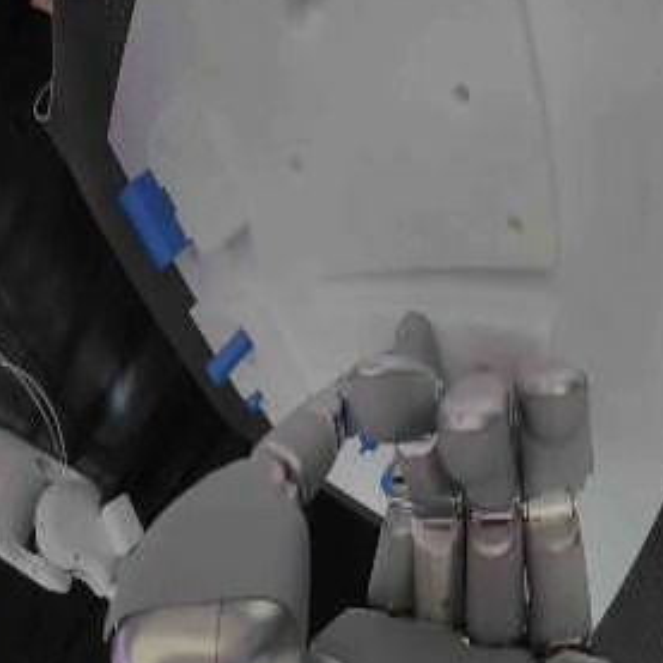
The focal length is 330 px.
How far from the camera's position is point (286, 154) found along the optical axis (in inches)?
5.09

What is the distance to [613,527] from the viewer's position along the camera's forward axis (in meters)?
0.103

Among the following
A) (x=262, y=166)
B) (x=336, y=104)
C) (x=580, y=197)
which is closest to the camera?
(x=580, y=197)

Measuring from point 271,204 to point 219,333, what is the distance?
6.75 inches

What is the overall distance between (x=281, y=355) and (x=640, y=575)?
0.254 m

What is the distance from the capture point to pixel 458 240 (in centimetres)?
9.5

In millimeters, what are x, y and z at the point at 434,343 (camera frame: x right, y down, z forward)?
(38, 3, 119)

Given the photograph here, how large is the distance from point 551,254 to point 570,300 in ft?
0.055

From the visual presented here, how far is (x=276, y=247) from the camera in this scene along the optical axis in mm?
176

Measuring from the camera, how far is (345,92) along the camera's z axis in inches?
3.78

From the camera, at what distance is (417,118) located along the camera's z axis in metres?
0.085

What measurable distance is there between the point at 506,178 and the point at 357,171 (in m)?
0.049

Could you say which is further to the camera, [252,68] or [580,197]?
[252,68]

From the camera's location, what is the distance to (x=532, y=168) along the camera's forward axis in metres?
0.070

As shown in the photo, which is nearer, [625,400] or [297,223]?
[625,400]

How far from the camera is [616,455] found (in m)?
0.090

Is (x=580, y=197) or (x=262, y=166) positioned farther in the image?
(x=262, y=166)

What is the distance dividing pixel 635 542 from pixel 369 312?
0.507ft

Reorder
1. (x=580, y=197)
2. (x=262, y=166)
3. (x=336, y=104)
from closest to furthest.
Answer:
(x=580, y=197)
(x=336, y=104)
(x=262, y=166)

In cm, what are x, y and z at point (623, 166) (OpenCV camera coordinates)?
(6.7, -3.6, 5.7)

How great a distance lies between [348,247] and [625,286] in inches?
3.86

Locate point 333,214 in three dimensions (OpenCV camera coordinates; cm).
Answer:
(0.1, -3.7, 12.9)

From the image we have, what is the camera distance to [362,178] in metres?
0.109
